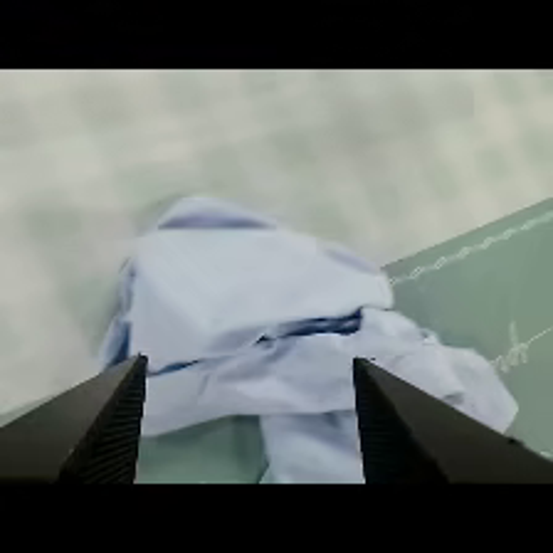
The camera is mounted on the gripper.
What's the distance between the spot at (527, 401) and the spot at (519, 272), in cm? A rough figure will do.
14cm

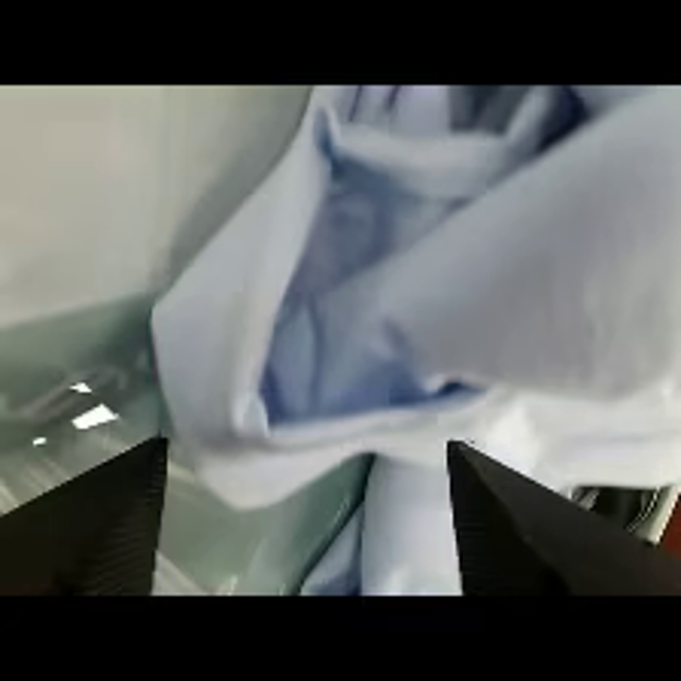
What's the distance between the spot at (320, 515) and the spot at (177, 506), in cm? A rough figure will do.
9cm

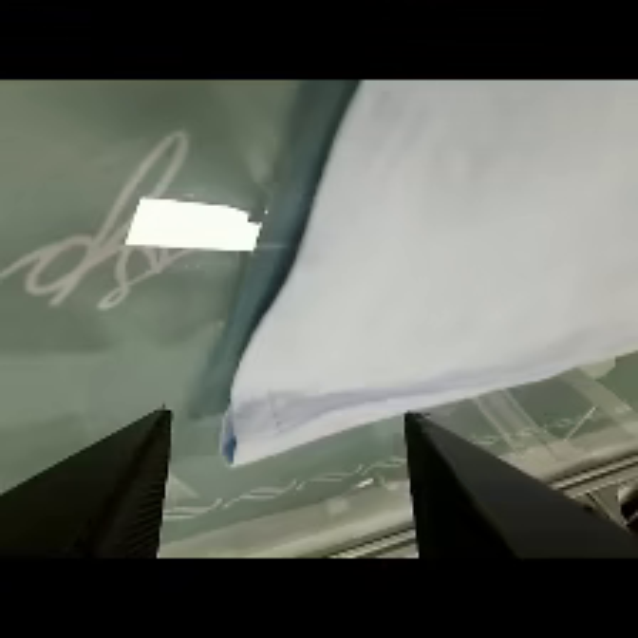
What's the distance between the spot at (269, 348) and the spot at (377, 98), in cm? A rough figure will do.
8cm

